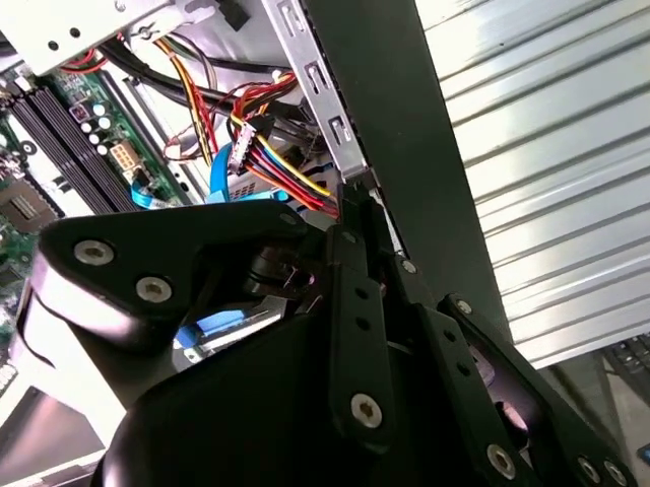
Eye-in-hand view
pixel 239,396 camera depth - 65 millimeters.
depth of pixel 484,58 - 310 millimeters.
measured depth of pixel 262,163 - 158 millimeters.
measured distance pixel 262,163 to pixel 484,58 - 240 millimeters.
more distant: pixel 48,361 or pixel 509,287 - Pixel 509,287.
